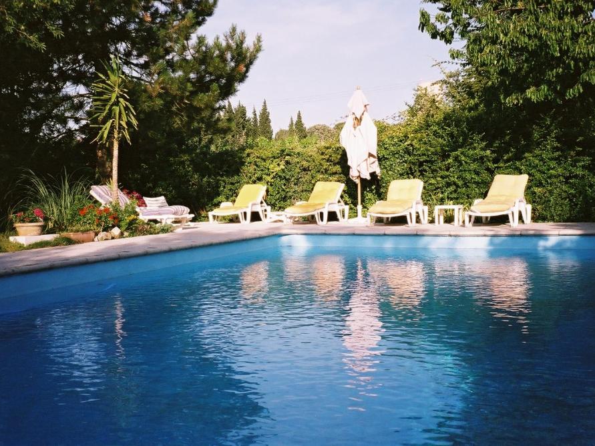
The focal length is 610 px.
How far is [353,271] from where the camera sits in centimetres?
768

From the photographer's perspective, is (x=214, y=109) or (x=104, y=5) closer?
(x=104, y=5)

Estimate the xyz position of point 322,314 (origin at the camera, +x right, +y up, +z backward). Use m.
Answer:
(0.21, -0.79, -5.24)

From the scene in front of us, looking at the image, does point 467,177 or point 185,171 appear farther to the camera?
point 185,171

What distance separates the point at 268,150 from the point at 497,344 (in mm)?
10360

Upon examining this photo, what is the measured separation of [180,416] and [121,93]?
864cm

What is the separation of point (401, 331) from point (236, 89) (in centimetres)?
950

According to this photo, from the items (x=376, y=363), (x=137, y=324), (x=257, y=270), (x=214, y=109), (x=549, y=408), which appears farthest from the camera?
(x=214, y=109)

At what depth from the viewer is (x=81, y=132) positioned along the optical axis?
12.8 m

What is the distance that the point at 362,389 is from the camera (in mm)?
3355

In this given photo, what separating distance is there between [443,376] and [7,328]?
12.2 feet

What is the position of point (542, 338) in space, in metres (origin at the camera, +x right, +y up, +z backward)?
(1.73, -0.81, -4.25)

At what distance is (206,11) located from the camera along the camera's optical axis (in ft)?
43.2

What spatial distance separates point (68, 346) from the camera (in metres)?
4.46

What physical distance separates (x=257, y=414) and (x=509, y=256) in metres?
6.48

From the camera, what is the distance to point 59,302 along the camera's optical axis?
638cm

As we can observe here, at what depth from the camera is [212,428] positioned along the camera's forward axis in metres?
2.90

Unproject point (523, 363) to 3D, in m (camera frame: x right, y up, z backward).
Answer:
(1.39, -0.86, -3.70)

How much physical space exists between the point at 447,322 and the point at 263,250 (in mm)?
5783

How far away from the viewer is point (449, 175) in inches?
472

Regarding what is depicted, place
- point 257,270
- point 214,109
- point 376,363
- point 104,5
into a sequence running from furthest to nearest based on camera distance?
point 214,109, point 104,5, point 257,270, point 376,363

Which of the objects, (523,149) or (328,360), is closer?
(328,360)

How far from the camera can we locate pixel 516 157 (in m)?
11.5
